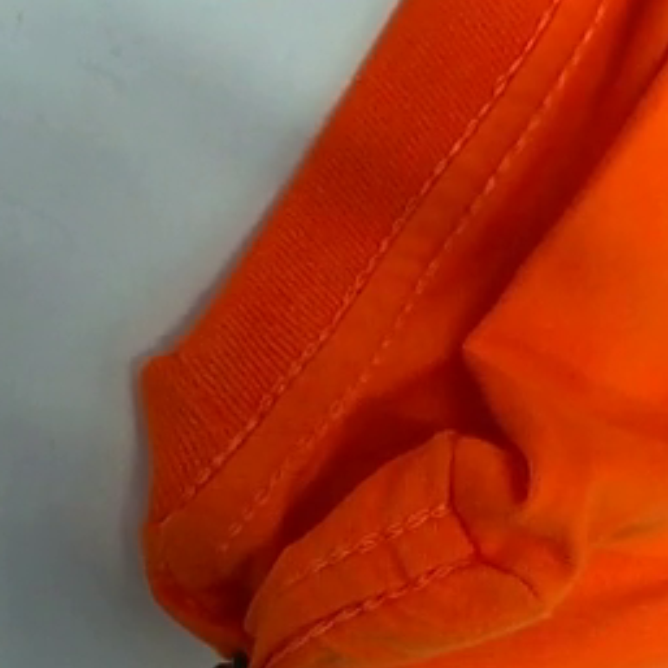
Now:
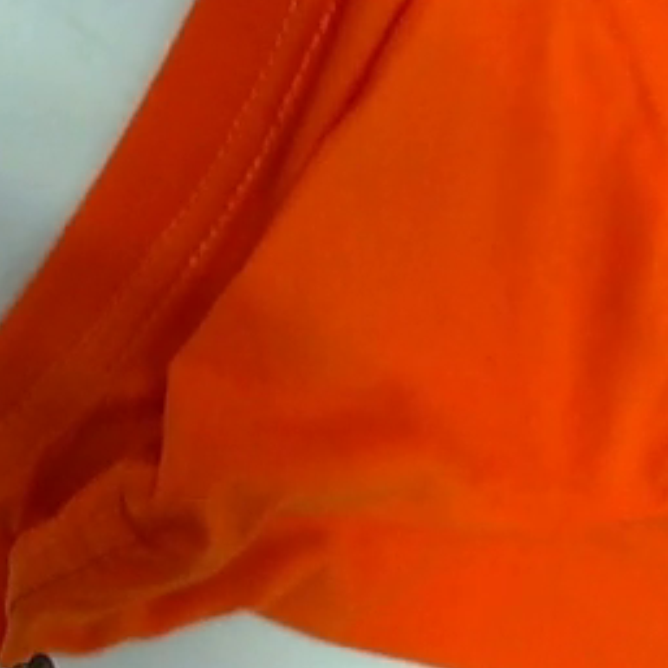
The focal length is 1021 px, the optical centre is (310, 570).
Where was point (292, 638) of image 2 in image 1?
out of view
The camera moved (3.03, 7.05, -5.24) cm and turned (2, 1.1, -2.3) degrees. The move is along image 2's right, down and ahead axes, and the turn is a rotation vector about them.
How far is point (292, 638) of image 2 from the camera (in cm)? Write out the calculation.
Match in image 1: out of view, so can't triangulate
Estimated depth ≈ 28.5 cm
